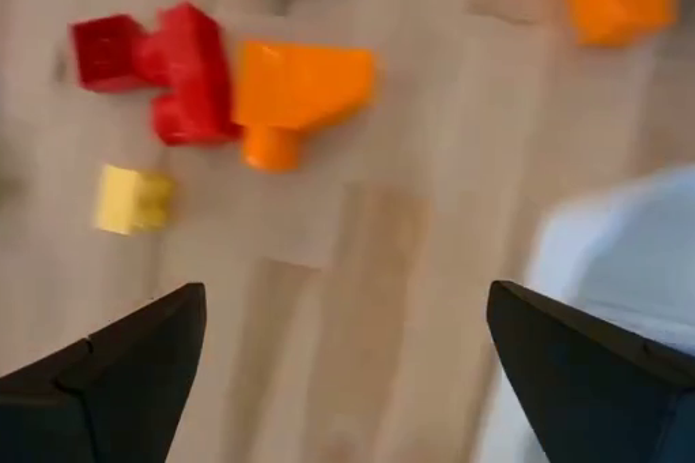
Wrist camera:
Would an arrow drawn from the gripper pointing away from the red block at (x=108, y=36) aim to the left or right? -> right
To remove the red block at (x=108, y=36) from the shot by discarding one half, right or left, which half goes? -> left
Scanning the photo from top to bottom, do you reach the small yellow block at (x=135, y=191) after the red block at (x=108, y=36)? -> yes
